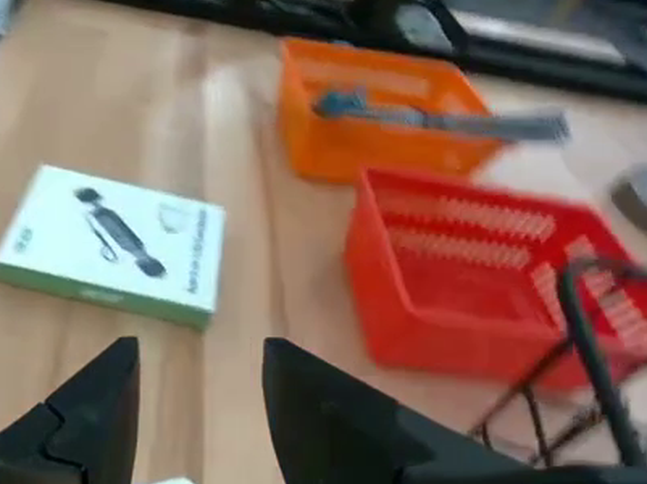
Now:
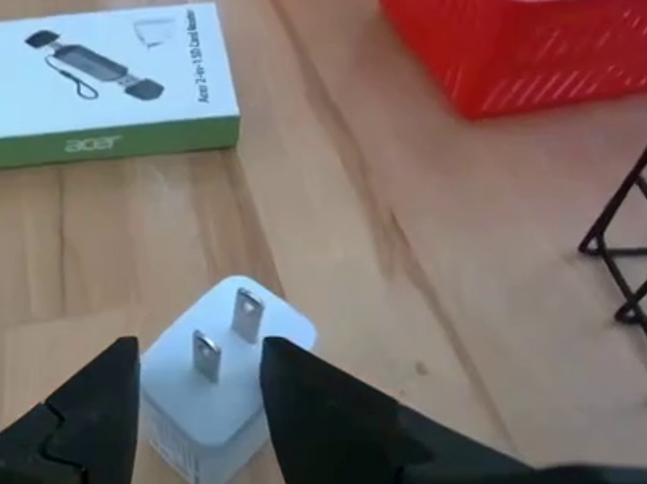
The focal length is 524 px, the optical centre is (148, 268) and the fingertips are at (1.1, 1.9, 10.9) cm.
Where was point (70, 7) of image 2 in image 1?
[113, 173]
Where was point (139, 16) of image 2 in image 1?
[164, 201]
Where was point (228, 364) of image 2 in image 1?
out of view
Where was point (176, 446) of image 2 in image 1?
out of view
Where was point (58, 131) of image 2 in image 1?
[80, 280]
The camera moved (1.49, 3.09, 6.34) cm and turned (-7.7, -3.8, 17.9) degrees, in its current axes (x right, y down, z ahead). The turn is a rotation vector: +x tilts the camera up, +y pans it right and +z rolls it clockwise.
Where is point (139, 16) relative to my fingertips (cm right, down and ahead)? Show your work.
In image 1: (164, 201)
Lens distortion: small
Corrected for the turn = (164, 201) rotated by (7.7, 3.8, -17.9) degrees = (166, 121)
Disparity in y = 121 - 16 = 105 px
Pixels from centre = 121 - 268 = -147 px
Depth = (focal length * move down - pixels from centre * move ahead) / disparity = (524 * 3.09 - (-147) * 6.34) / 105 = (1619.16 - (-931.98)) / 105 = 2551.14 / 105 = 24.3 cm
Right of the camera = (x - centre x) * depth / focal length = (139 - 148) * 24.3 / 524 = -0.4 cm
Down from the camera = (y - centre y) * depth / focal length = (16 - 268) * 24.3 / 524 = -11.7 cm
From the fingertips = (right, down, depth) - fingertips = (-0.4, -11.7, 24.3) - (1.1, 1.9, 10.9) = (-1.5, -13.6, 13.4) cm
Between the fingers? no
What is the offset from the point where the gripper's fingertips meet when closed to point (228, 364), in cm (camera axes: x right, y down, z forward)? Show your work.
In image 1: out of view, so can't triangulate
Estimated depth ≈ 11.6 cm
Right of the camera = (x - centre x) * depth / focal length = (228 - 148) * 11.6 / 524 = 1.8 cm
Down from the camera = (y - centre y) * depth / focal length = (364 - 268) * 11.6 / 524 = 2.1 cm
From the fingertips = (right, down, depth) - fingertips = (1.8, 2.1, 11.6) - (1.1, 1.9, 10.9) = (0.7, 0.2, 0.7) cm
Between the fingers? maybe
